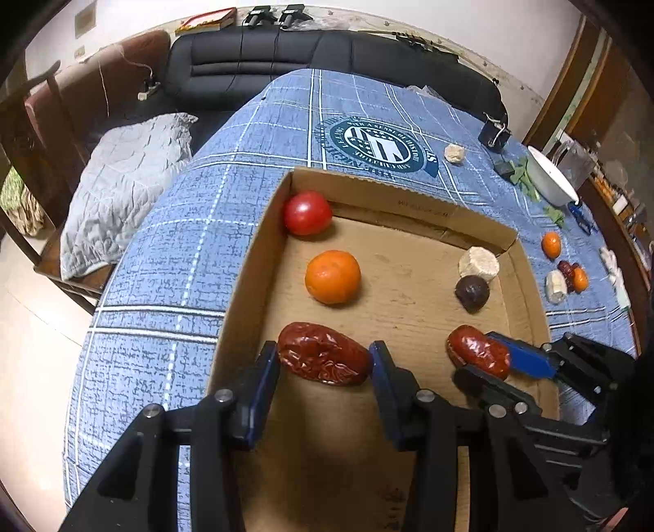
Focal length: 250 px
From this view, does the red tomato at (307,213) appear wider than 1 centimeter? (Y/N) Y.
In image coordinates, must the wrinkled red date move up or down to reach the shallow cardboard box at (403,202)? Up.
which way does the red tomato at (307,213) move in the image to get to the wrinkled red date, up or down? Down.
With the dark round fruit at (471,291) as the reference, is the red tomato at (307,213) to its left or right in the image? Left.
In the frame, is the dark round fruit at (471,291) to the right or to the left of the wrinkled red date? Right.
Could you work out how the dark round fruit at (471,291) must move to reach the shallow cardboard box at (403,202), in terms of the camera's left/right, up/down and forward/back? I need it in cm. Left: 4.4 centimeters; up: 6.4 centimeters; forward: 1.7 centimeters.
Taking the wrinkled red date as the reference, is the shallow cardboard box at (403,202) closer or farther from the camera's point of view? Farther.
